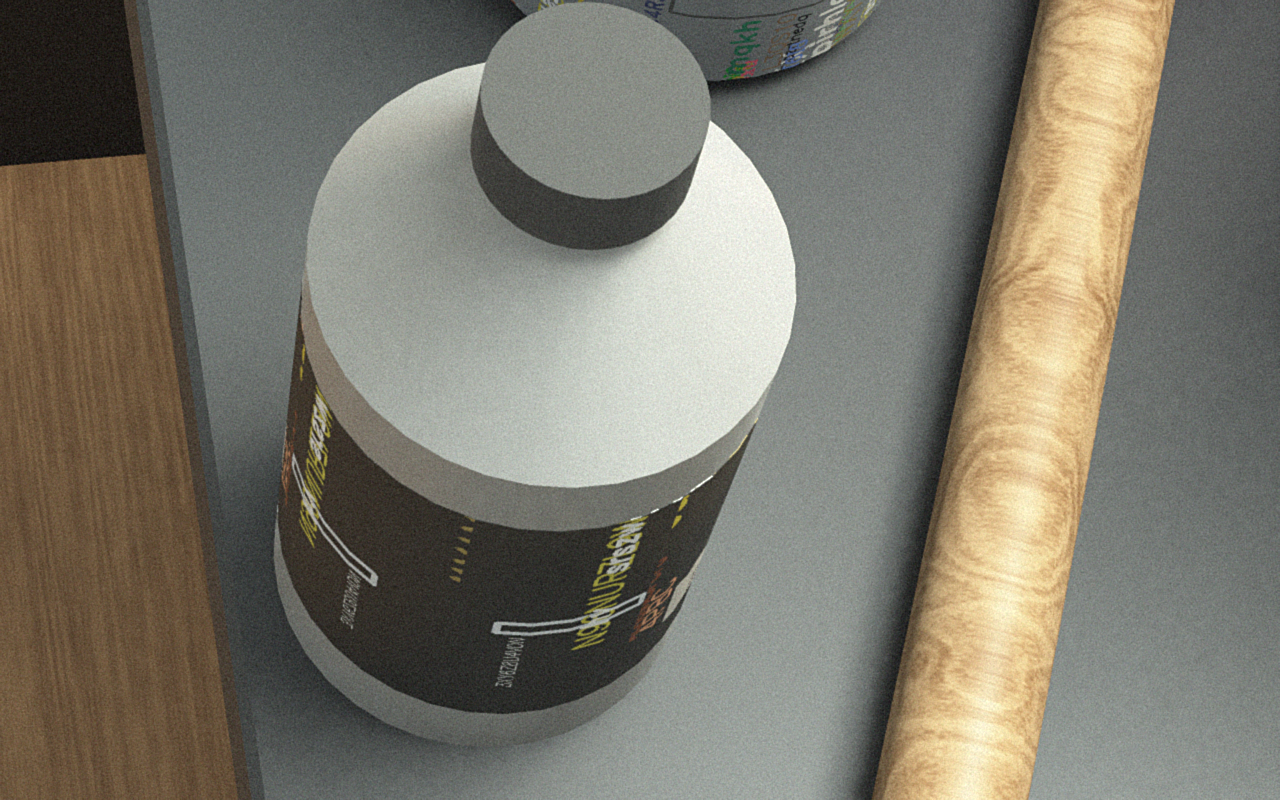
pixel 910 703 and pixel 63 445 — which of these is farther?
pixel 63 445

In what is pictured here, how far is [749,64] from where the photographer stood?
56.4cm

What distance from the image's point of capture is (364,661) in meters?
0.490

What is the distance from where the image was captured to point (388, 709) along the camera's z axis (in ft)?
1.643

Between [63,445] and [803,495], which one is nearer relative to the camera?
[803,495]

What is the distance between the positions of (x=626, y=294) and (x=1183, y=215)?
196 mm

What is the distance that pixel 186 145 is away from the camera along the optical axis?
1.806 feet

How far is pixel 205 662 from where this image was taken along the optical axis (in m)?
1.306

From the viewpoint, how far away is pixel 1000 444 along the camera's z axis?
519 millimetres

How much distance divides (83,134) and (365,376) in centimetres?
99.9

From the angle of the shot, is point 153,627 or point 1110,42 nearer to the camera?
point 1110,42

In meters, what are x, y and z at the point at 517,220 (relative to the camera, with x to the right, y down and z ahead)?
(-0.016, -0.023, 0.401)

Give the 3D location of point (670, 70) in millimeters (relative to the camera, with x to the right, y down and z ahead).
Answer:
(4, -43, 402)

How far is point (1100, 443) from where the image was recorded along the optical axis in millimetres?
551

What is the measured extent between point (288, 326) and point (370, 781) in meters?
0.085

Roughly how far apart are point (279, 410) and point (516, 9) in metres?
0.095

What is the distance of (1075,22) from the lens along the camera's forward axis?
563mm
